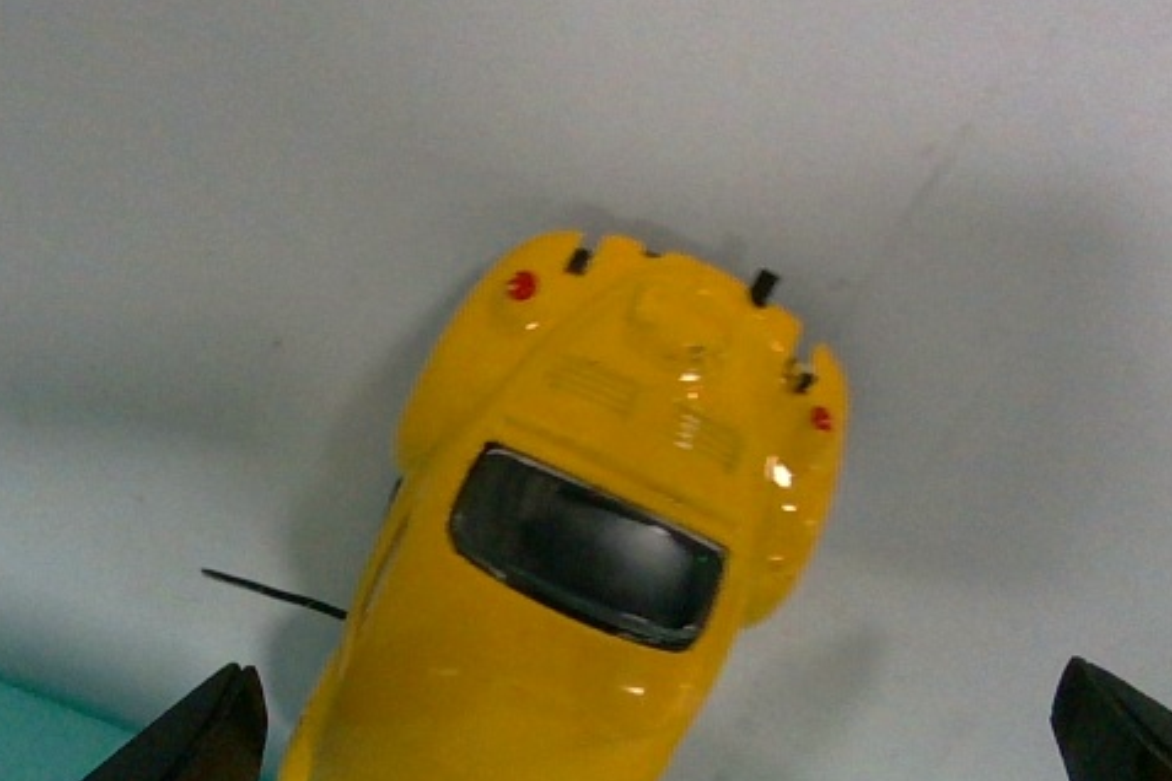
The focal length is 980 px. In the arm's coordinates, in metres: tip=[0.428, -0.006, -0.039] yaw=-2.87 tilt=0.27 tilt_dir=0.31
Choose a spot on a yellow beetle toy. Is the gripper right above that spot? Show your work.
Yellow beetle toy: at (581, 602)
Going straight down, the gripper lands at: (640, 672)
Error right in the image ≈ -0.005 m
Error up in the image ≈ 0.013 m
Image right, in the arm's axes = (cos(yaw), sin(yaw)) = (cos(-2.87), sin(-2.87)) = (-0.963, -0.268)
Image up, in the arm's axes = (-sin(yaw), cos(yaw)) = (0.268, -0.963)
Move = error right · image right + error up · image up = -0.005 · (-0.963, -0.268) + 0.013 · (0.268, -0.963) = (0.008, -0.011) m
Goal = tip + move = (0.428, -0.006) + (0.008, -0.011) = (0.436, -0.017) m
Length of the move = √(0.008² + (-0.011)²) = 0.014 m
Lined up (within 0.02 m)? 0.014 < 0.02, so yes
